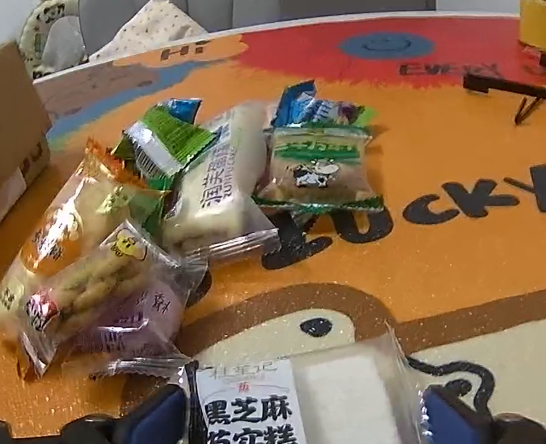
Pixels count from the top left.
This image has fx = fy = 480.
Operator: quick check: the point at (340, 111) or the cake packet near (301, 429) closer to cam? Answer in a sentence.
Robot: Between the point at (340, 111) and the cake packet near (301, 429), the one more in the foreground is the cake packet near (301, 429).
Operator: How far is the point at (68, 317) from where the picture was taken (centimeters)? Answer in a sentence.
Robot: Measured from the camera, the point at (68, 317) is 16.2 cm away.
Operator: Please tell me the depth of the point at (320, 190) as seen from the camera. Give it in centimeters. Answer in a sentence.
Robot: The point at (320, 190) appears at a camera distance of 23.3 cm.
